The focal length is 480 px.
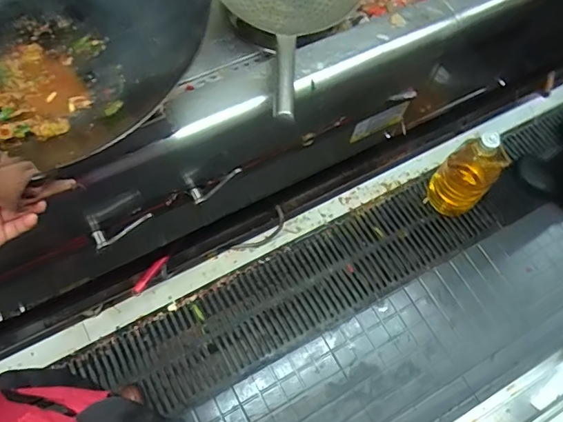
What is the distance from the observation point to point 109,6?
80.7 centimetres

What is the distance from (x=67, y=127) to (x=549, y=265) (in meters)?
1.558

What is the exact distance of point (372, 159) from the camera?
1488 mm

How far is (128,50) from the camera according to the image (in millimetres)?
690

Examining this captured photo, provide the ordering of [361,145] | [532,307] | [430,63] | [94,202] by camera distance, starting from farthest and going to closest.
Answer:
[532,307] → [361,145] → [430,63] → [94,202]

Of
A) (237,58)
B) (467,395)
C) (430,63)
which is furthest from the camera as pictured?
(467,395)

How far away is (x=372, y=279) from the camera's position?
5.012 feet

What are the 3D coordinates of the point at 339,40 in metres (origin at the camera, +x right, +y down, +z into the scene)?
(0.107, -0.316, 0.889)

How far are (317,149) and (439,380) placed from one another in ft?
2.639

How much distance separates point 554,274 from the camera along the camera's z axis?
1.605m

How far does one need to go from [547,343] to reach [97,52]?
148.8 centimetres

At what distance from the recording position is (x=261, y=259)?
1.517m

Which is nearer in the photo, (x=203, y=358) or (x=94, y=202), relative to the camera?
(x=94, y=202)

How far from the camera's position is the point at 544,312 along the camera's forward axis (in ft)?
5.054

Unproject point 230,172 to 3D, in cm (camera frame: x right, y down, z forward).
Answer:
(-10.0, -7.7, 94.5)

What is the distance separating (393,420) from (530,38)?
3.619 feet

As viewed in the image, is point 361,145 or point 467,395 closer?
point 361,145

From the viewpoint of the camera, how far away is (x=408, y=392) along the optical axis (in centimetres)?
138.7

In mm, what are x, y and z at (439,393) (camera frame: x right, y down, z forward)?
(456, 528, 1388)

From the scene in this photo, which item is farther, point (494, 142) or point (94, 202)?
point (494, 142)

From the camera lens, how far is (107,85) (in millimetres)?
731

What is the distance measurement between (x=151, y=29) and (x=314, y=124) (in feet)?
1.368

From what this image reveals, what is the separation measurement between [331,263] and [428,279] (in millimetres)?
314
